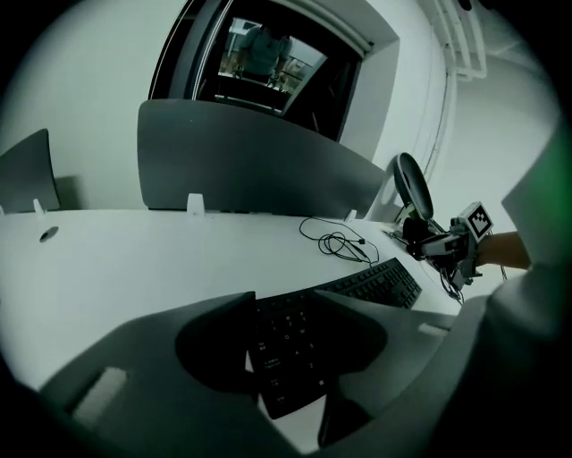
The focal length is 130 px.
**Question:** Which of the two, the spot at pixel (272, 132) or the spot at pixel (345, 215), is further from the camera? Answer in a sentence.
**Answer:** The farther one is the spot at pixel (345, 215).

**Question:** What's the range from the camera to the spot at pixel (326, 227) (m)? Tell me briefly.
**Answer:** Somewhere near 0.441 m.

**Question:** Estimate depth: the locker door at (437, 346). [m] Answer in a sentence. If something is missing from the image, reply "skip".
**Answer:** skip

